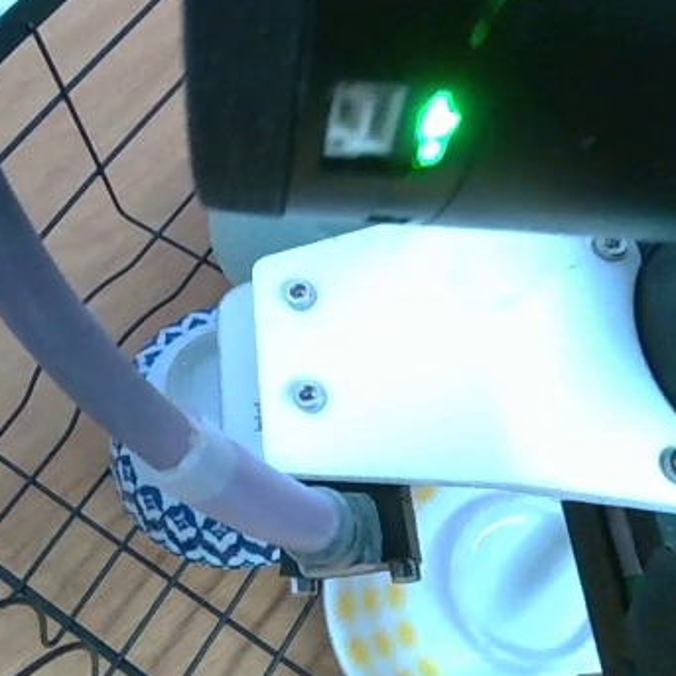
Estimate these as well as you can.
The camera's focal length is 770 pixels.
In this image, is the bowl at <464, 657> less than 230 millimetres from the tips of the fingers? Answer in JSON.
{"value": true}
